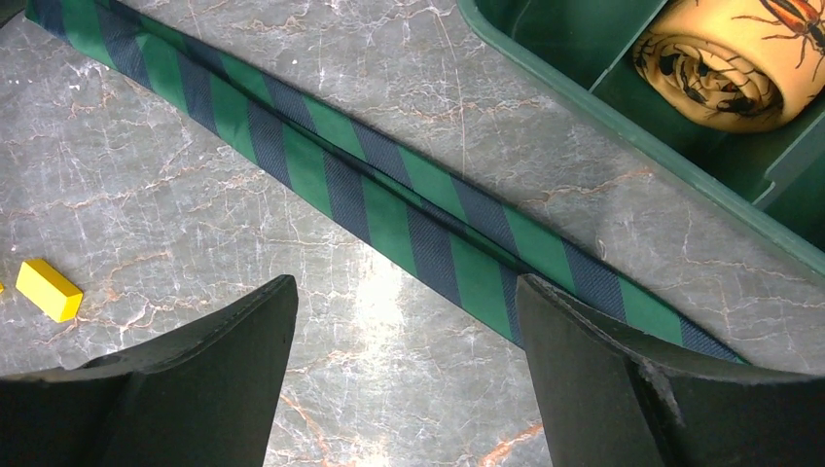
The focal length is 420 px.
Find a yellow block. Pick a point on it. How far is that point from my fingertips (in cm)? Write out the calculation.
Where the fingertips would meet: at (405, 282), depth ≈ 15.0 cm
Yellow block: at (44, 286), depth ≈ 31.8 cm
Forward = object depth − fingertip depth = 31.8 − 15.0 = 16.8 cm
Right of the fingertips ≈ -27.8 cm
Down from the fingertips ≈ 2.3 cm
Total distance = √(forward² + right² + down²) = √(16.8² + (-27.8)² + 2.3²) = 32.6 cm
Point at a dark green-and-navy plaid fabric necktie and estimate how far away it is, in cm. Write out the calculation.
Location: (448, 233)
Edges: (352, 232), (406, 148)
Apparent size = √((406 − 352)² + (232 − 148)²) = 100 px
Actual size ≈ 5.7 cm
Distance from the camera = focal length × actual size / apparent size = 420 × 5.7 / 100 = 23.9 cm
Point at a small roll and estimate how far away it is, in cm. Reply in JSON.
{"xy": [729, 55], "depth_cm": 12.7}
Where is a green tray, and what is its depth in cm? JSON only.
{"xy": [757, 172], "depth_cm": 13.5}
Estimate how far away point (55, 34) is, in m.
0.281
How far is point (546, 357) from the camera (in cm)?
11.7
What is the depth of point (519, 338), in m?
0.222
